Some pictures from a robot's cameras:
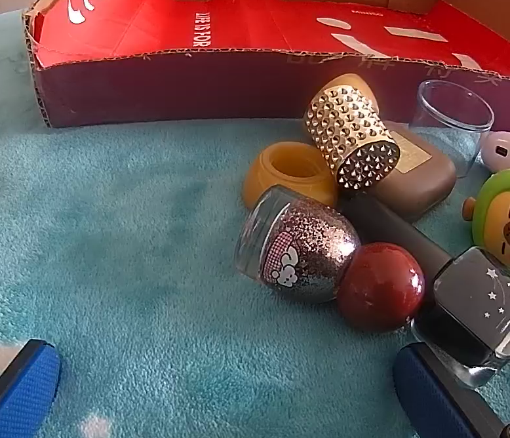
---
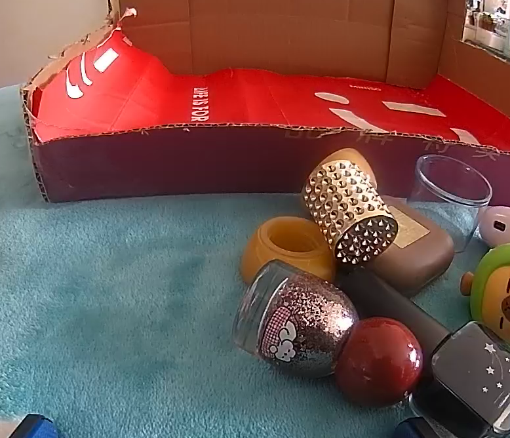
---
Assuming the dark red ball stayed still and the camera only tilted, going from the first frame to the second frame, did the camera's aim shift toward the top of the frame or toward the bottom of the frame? Toward the top of the frame.
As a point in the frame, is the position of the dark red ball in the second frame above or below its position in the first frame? Below.
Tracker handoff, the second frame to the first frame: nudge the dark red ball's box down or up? Up.
